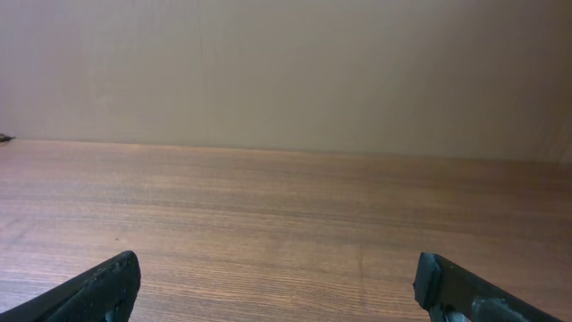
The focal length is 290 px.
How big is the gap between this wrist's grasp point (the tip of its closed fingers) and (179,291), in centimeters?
26.2

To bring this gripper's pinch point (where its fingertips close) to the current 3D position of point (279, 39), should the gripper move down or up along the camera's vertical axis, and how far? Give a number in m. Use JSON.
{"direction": "up", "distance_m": 0.261}

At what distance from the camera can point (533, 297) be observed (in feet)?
0.997

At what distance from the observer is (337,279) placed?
1.060 ft

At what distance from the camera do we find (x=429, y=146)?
0.610 m

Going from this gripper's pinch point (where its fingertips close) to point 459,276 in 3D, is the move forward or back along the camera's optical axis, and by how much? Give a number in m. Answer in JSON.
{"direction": "back", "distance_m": 0.019}

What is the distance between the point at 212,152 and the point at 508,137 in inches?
24.15

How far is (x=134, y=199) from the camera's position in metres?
0.464

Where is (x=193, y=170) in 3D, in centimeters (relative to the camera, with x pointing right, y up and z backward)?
(-17.1, -1.9, -55.5)

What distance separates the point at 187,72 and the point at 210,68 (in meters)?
0.050

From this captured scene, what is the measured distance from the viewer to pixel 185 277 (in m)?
0.324

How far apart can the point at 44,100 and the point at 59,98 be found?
38mm

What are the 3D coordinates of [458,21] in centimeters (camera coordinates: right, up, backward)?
(30.7, 24.3, -50.2)

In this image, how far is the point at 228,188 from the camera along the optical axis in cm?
49.8

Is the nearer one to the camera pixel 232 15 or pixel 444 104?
pixel 232 15

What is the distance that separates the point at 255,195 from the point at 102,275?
40.4 cm

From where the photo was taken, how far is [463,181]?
0.526m

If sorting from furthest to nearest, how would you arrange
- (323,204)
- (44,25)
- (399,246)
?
(44,25) → (323,204) → (399,246)

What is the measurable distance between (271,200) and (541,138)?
56.3 centimetres

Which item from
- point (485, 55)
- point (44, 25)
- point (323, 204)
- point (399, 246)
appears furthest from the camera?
point (44, 25)

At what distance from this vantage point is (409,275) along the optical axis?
1.081ft

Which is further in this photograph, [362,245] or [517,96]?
[517,96]

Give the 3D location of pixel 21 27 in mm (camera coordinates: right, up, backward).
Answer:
(-524, 267, -577)

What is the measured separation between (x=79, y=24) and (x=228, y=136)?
1.186 ft

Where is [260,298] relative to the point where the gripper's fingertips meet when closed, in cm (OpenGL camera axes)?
(-2.3, -10.9, -20.6)

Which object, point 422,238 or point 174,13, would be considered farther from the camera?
point 174,13

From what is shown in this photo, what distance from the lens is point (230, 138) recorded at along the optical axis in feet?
2.110
